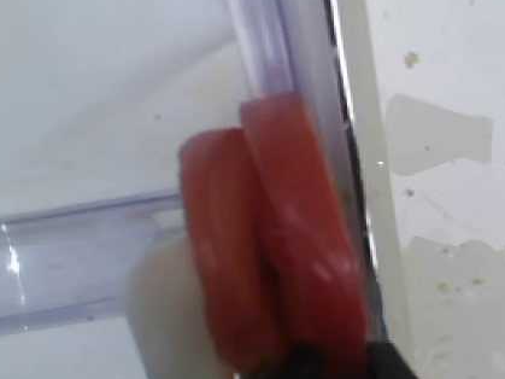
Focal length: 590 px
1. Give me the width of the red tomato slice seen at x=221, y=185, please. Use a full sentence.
The physical width of the red tomato slice seen at x=221, y=185 comes out to 12 mm.
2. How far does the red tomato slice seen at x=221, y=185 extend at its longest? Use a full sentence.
Measured along its longest side, the red tomato slice seen at x=221, y=185 is about 49 mm.
